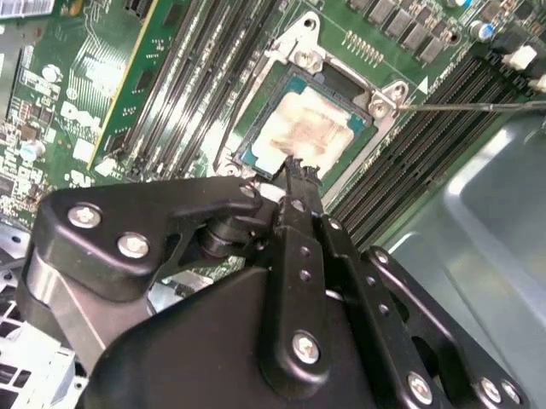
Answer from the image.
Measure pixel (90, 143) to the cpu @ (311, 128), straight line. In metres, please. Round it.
0.12 m
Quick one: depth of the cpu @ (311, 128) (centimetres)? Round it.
17 cm
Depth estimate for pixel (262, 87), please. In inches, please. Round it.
7 in
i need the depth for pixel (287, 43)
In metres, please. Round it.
0.16 m
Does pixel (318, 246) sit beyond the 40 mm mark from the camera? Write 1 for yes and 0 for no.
1
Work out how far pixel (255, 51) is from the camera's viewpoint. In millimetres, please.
158 mm
